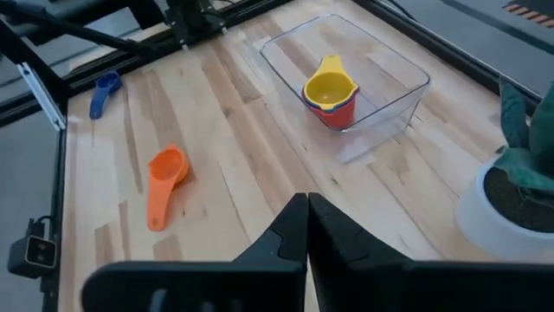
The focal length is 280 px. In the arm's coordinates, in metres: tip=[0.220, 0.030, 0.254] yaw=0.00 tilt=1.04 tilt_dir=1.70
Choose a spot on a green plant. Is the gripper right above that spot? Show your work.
Green plant: at (525, 139)
Going straight down, the gripper lands: below the picture
Gap right in the picture ≈ 0.179 m
Gap up in the picture ≈ 0.109 m
Picture right, in the arm's axes = (cos(yaw), sin(yaw)) = (cos(0.00), sin(0.00)) = (1.000, 0.000)
Picture up, in the arm's axes = (-sin(yaw), cos(yaw)) = (0.000, 1.000)
Move = gap right · picture right + gap up · picture up = 0.179 · (1.000, 0.000) + 0.109 · (0.000, 1.000) = (0.179, 0.109) m
New position = tip + move = (0.220, 0.030) + (0.179, 0.109) = (0.399, 0.139) m
Length of the move = √(0.179² + 0.109²) = 0.210 m
Lined up (within 0.02 m)? 0.210 ≥ 0.02, so no
